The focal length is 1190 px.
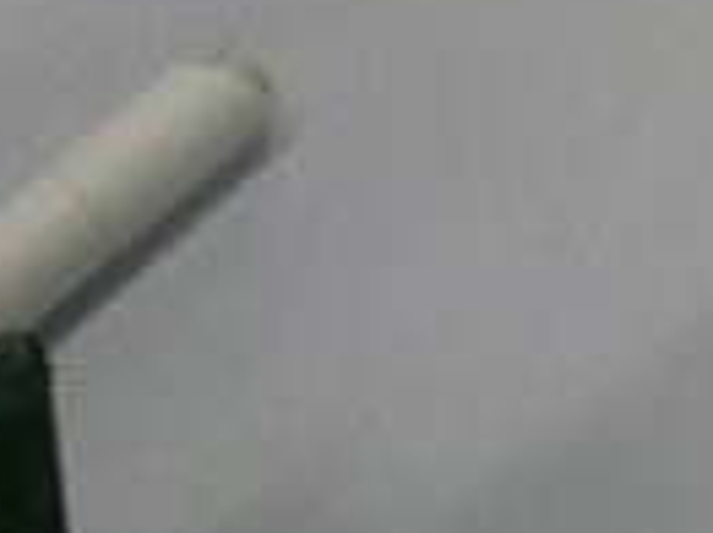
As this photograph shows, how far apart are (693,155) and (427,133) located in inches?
1.39

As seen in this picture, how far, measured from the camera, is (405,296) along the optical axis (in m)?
0.144

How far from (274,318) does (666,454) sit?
0.160 feet

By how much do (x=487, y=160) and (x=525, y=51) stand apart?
0.019 metres

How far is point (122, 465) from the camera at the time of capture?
134mm

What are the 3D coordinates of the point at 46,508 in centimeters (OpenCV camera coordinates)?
(-2.3, 1.8, 8.9)

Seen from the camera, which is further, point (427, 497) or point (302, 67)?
point (302, 67)

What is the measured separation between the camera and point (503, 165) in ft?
0.502

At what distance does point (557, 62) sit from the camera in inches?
6.34

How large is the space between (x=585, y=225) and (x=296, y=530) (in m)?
0.053

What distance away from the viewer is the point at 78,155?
139mm

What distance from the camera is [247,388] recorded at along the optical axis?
13.8cm

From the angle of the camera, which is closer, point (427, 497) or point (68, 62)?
point (427, 497)

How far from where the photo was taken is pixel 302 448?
0.134m

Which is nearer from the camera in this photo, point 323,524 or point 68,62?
point 323,524

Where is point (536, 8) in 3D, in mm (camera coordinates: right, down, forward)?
(25, -36, 166)

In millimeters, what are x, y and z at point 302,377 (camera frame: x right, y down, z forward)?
(-6, 13, 139)

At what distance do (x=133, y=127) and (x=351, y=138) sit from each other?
29 mm

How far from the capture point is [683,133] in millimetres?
155

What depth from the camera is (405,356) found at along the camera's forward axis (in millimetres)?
140
